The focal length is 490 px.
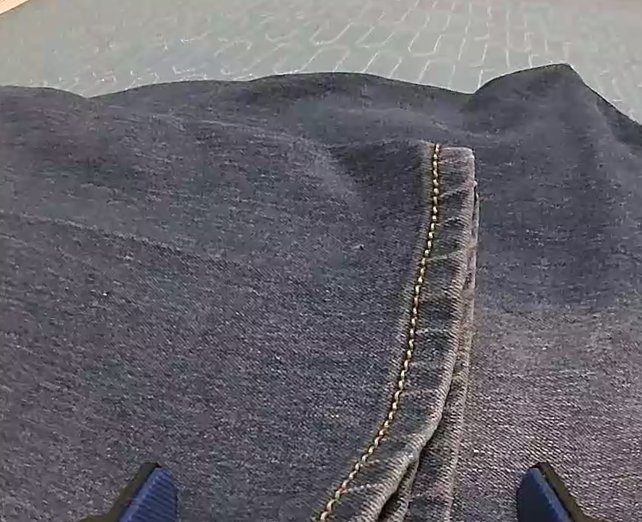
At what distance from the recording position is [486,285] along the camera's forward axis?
138 mm

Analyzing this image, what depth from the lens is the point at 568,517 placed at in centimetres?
7.5

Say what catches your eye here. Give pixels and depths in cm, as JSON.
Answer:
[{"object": "jeans", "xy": [208, 316], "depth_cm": 12.8}]

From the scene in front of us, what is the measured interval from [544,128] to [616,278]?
8.4 cm

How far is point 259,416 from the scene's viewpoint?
0.109 m

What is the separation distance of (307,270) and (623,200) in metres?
0.120

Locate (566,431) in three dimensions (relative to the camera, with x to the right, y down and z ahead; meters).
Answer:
(0.059, 0.040, 0.103)

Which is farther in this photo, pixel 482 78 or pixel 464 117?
pixel 482 78

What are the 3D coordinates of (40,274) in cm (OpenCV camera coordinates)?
(-8.8, 0.1, 13.6)

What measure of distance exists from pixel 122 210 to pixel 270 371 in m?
0.081

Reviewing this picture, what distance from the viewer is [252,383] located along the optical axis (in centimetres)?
11.5

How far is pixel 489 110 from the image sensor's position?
0.208 m

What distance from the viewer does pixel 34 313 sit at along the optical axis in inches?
5.01

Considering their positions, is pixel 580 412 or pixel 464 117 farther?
pixel 464 117

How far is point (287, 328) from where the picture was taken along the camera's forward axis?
4.92 inches

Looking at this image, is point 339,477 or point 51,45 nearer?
point 339,477

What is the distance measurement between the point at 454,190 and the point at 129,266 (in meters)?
0.101

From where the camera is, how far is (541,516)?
8.1 cm
